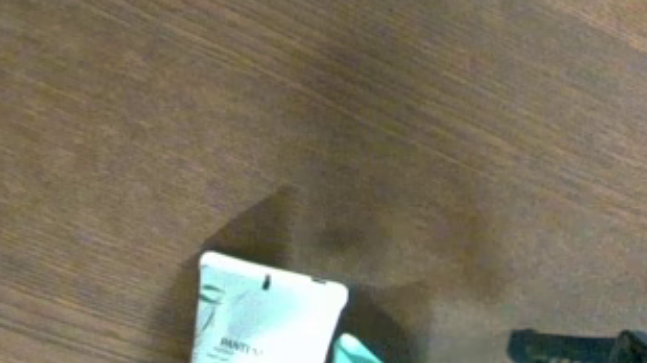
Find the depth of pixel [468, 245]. Approximately 39.4 cm.
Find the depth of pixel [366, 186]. Approximately 37.4 cm.
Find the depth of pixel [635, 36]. Approximately 42.4 cm.
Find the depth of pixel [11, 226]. Approximately 31.8 cm.
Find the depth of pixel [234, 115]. Approximately 35.1 cm.
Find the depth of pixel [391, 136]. Approximately 37.8 cm.
